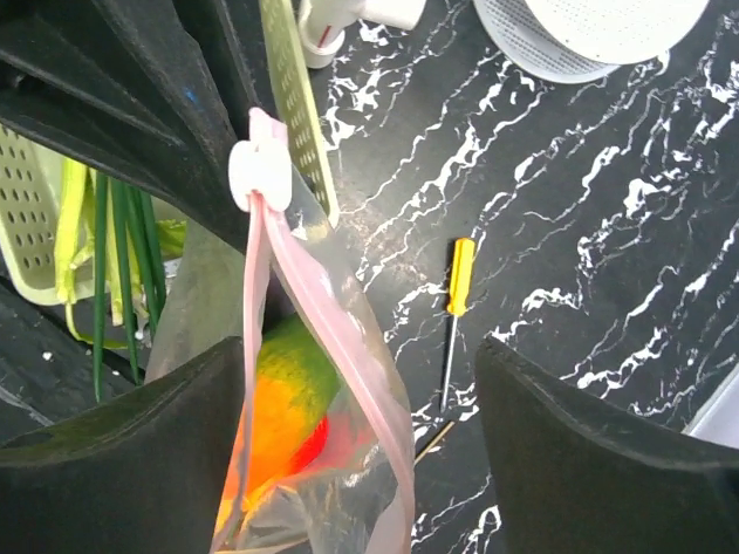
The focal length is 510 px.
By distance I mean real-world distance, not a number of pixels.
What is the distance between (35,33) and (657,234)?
0.549 m

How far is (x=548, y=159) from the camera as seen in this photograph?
1.572 ft

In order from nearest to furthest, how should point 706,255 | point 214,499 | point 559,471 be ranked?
point 559,471 < point 214,499 < point 706,255

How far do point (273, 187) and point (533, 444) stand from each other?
7.7 cm

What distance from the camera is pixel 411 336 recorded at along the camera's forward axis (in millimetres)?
465

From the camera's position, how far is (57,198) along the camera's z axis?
1.234 feet

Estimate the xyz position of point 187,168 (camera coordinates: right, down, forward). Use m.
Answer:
(-0.047, -0.028, 0.131)

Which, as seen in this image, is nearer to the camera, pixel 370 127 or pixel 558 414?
pixel 558 414

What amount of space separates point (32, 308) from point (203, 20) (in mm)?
367

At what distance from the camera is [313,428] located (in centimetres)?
24.0

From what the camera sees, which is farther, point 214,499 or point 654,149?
point 654,149

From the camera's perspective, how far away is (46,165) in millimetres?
371

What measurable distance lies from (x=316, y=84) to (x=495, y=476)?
38.0 cm

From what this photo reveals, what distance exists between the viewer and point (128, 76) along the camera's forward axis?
117 mm

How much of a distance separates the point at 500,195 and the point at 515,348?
0.149m

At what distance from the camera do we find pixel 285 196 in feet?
0.401

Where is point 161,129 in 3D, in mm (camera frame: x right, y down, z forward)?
(-50, -35, 121)

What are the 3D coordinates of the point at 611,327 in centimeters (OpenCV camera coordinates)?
(24.8, 5.1, 51.9)

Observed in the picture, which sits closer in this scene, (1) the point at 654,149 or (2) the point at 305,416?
(2) the point at 305,416

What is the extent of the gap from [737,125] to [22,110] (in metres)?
0.629

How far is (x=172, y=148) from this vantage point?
12.7 cm

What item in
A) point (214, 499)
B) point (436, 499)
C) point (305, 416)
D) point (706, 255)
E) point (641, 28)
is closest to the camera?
point (214, 499)

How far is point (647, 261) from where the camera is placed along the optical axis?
0.520 m
